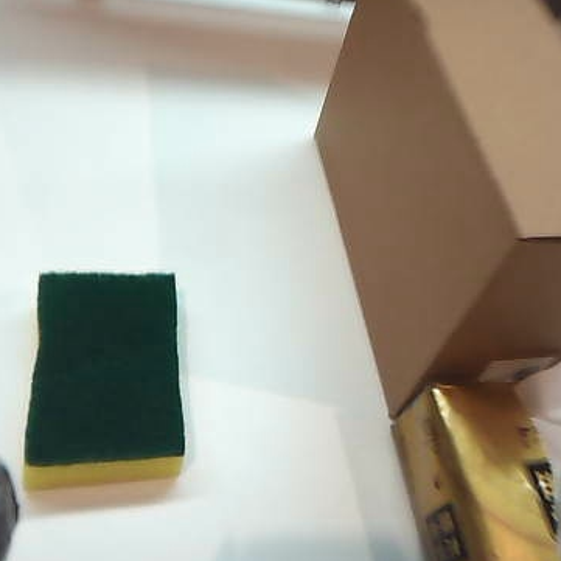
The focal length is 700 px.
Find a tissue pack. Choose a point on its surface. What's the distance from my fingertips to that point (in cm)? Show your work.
Where the fingertips would meet: pixel (284, 492), depth: about 9.5 cm
Tissue pack: pixel (482, 490), depth: about 33.2 cm
Forward = object depth - fingertip depth = 33.2 - 9.5 = 23.7 cm
Right of the fingertips: about 7.0 cm
Down from the fingertips: about 9.4 cm
Distance = sqrt(forward^2 + right^2 + down^2) = sqrt(23.7^2 + 7.0^2 + 9.4^2) = 26.4 cm
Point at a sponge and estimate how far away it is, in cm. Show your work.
Pixel: (104, 376)
Opposite edges: (104, 274), (104, 484)
Span in the image = 484 - 274 = 210 px
True span: about 10.6 cm
Depth = focal length * true span / span in the image = 700 * 10.6 / 210 = 35.3 cm
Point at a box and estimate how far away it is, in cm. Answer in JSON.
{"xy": [488, 162], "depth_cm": 31.4}
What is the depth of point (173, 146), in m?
0.50
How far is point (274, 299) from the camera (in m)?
0.44
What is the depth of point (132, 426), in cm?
33.3
